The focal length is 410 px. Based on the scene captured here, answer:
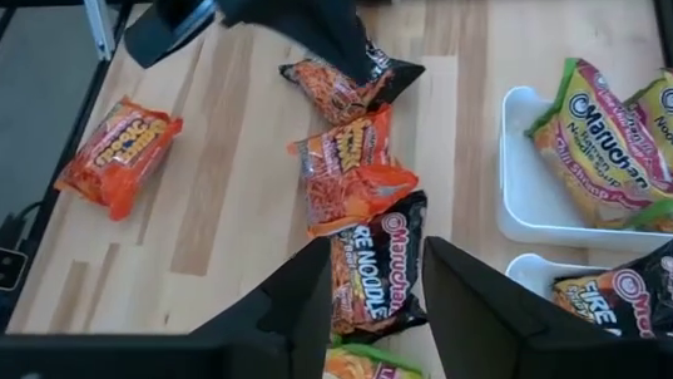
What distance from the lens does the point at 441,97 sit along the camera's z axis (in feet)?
1.598

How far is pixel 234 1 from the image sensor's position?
0.196m

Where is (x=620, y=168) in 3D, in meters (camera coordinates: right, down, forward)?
(0.229, -0.017, 0.319)

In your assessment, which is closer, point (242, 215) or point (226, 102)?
point (242, 215)

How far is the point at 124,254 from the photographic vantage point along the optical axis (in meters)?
0.481

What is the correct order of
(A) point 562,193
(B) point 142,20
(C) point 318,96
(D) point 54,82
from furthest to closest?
(D) point 54,82 > (C) point 318,96 > (A) point 562,193 > (B) point 142,20

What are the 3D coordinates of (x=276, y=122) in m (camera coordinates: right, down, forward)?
(-0.076, -0.085, 0.513)

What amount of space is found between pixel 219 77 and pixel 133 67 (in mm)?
140

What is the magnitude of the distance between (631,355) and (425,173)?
0.425 metres

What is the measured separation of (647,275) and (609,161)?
94 mm

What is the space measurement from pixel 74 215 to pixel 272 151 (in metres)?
0.266

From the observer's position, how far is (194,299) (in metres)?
0.448

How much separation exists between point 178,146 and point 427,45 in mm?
347

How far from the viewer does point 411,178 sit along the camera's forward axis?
0.389m

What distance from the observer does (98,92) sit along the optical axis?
0.576 metres

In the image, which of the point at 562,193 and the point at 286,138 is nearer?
the point at 562,193

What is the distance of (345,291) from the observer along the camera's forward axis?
38.9cm

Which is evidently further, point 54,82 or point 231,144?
point 54,82

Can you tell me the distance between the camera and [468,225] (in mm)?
427

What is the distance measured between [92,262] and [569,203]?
0.543 m

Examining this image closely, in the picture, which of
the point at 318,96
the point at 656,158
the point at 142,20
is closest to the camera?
the point at 142,20

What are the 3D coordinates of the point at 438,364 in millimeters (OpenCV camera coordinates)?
(96, 166, 383)

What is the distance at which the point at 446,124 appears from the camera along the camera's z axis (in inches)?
18.62
